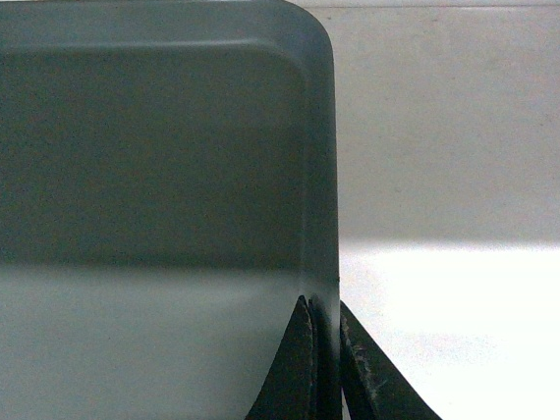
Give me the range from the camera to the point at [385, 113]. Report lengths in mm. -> 271
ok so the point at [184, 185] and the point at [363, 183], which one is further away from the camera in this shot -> point at [363, 183]
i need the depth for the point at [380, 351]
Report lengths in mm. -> 77
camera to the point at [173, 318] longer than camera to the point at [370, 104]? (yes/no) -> no
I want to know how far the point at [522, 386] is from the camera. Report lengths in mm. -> 174
